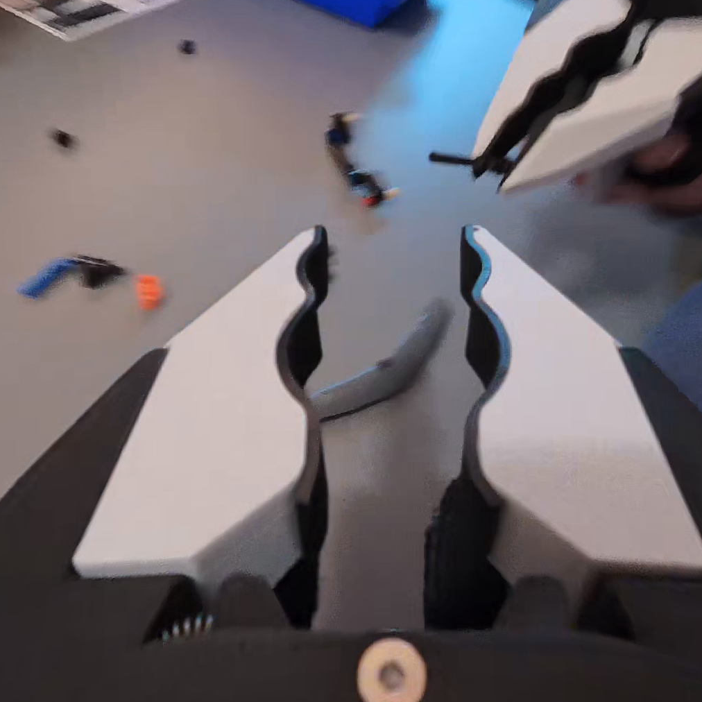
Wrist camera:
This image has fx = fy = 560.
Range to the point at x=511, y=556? About 72 mm.
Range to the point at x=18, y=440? About 220 mm.
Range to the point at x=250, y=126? About 352 mm.
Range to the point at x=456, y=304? About 294 mm.
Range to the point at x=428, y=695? About 52 mm.
